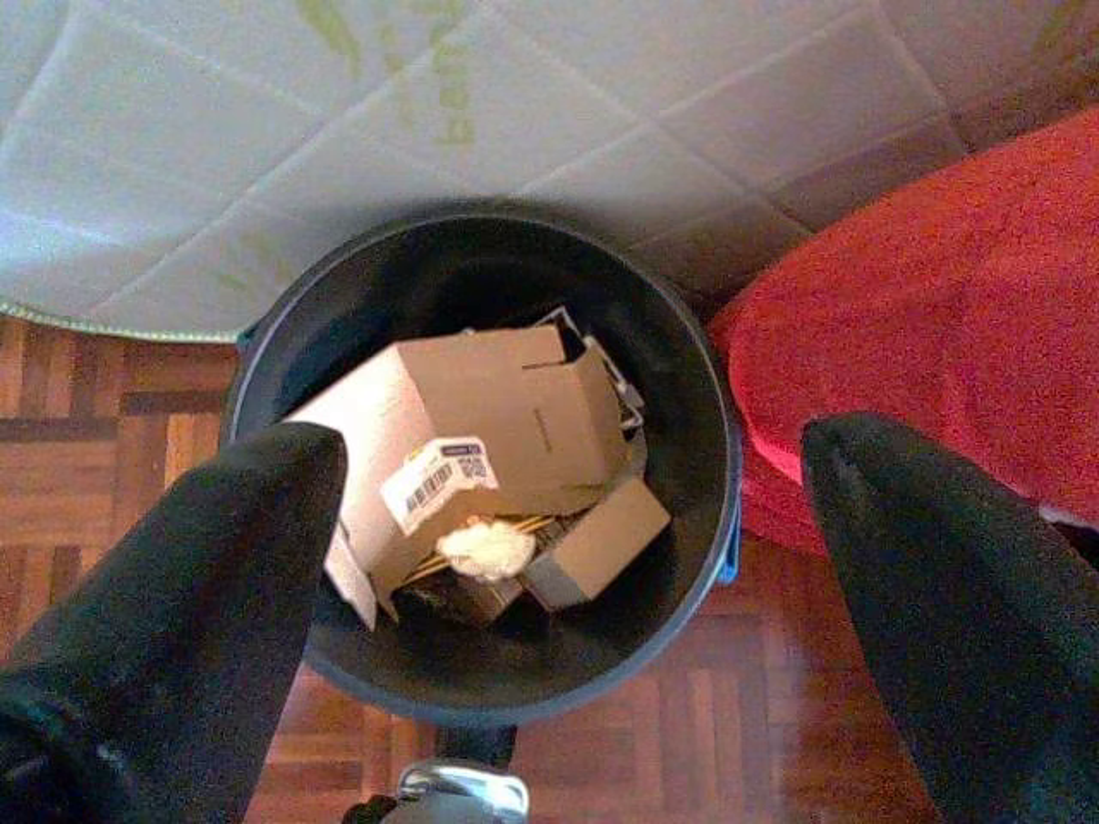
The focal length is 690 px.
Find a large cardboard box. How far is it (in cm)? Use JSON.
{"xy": [459, 424], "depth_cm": 51.9}
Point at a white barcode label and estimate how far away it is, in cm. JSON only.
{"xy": [452, 464], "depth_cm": 53.9}
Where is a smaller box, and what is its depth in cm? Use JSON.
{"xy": [608, 536], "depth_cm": 46.2}
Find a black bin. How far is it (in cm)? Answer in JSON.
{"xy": [440, 275], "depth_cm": 46.4}
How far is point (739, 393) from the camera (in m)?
0.376
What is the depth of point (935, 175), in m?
0.287
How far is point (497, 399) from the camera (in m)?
0.497
